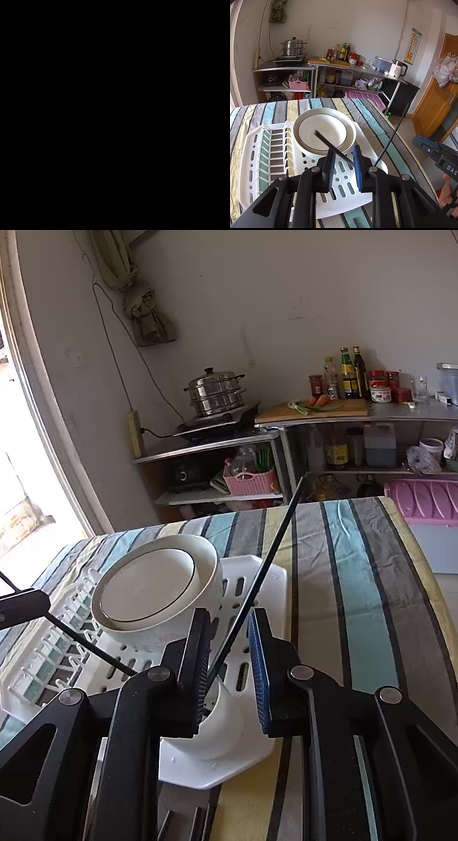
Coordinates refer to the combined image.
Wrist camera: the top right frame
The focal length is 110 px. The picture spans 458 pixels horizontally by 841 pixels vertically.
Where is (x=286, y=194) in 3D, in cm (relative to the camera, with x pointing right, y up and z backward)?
(-3.8, -5.2, -4.8)

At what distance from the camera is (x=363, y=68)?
118.1 centimetres

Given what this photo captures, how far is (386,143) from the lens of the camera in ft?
1.18

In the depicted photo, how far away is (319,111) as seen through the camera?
0.30 m

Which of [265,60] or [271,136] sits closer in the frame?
[271,136]

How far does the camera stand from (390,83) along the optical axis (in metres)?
1.48

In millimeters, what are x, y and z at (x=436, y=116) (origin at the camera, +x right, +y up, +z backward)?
(1336, -8, -1140)

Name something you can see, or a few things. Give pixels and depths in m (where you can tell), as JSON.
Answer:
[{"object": "black chopstick", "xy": [326, 141]}, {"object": "white dish rack", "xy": [262, 158], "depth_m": 0.208}, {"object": "steamer pot", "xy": [292, 47], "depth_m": 0.899}, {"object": "kettle", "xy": [396, 69], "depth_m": 1.092}]

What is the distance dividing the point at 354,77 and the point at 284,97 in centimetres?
103.6

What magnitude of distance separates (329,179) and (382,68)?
4.900 feet

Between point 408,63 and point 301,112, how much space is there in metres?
1.91

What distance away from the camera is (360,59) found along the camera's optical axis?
138.7 cm

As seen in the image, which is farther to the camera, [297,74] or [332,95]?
[332,95]

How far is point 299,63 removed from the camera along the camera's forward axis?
97.4 centimetres

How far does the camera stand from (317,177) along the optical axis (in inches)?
2.73

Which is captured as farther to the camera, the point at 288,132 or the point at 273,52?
the point at 273,52

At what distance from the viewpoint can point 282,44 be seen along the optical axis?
106.5 centimetres

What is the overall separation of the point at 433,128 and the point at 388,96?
838mm
